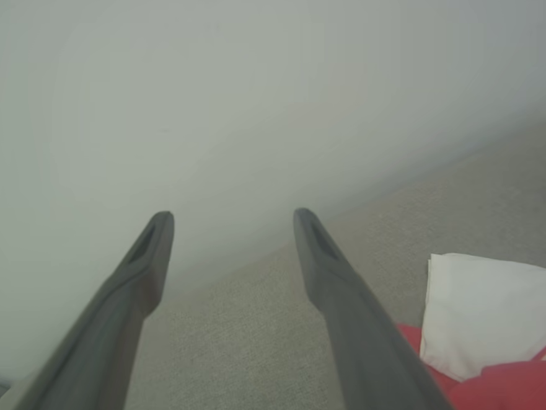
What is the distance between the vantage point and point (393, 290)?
0.306 meters

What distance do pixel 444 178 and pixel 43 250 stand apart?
0.593m

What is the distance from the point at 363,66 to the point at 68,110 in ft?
1.311

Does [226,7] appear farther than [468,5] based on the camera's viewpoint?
No

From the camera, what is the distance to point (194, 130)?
0.410 metres

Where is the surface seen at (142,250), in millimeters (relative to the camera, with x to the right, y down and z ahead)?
(-39, 14, 88)

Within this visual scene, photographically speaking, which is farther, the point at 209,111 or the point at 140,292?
the point at 209,111

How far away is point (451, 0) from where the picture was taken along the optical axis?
0.424 m

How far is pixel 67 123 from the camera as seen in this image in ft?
1.163

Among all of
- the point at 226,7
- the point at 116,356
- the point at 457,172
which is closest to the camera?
the point at 116,356

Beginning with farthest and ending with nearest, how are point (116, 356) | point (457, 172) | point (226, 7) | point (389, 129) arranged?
1. point (389, 129)
2. point (457, 172)
3. point (226, 7)
4. point (116, 356)

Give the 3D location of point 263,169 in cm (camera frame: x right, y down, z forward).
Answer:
(-1.6, -5.7, 47.7)

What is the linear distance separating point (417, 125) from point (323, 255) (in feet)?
1.700

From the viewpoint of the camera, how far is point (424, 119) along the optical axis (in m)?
0.521

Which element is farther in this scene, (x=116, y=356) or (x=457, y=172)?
(x=457, y=172)

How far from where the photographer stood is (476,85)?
0.517 meters

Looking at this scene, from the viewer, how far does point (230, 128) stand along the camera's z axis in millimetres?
424

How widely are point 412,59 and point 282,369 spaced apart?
0.451m

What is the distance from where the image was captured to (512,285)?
0.917 feet

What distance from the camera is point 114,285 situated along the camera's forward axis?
0.241ft

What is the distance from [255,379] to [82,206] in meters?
0.336

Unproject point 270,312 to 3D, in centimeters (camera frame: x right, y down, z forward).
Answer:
(-0.3, 11.3, 32.4)

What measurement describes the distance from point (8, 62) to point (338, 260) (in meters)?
0.420
